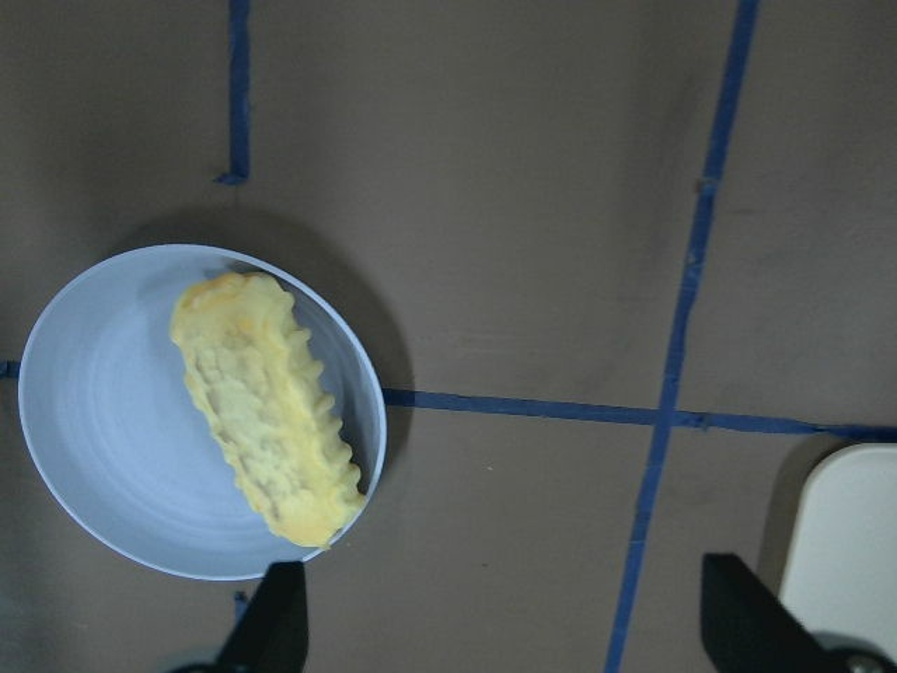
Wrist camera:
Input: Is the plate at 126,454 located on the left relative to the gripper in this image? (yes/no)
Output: yes
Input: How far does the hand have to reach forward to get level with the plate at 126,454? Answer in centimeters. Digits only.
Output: 22.5
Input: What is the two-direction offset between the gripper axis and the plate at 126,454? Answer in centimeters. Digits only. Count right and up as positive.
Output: -20.6, -3.3
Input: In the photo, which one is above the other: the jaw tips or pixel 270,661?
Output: the jaw tips
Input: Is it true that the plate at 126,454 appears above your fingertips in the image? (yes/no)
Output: yes
